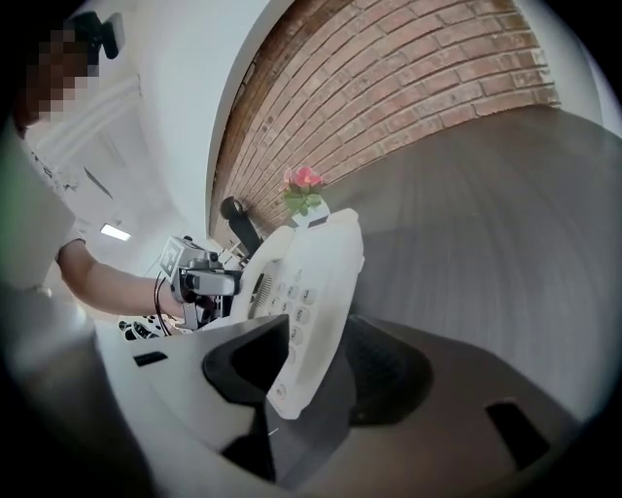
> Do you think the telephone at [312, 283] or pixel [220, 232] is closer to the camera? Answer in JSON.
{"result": "telephone at [312, 283]"}
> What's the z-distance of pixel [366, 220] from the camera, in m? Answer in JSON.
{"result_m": 0.260}
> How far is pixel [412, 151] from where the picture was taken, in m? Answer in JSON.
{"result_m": 0.343}
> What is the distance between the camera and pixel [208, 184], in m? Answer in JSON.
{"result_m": 1.167}
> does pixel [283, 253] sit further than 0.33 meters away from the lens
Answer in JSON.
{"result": false}
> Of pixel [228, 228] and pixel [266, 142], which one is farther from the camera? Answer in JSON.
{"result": "pixel [228, 228]"}
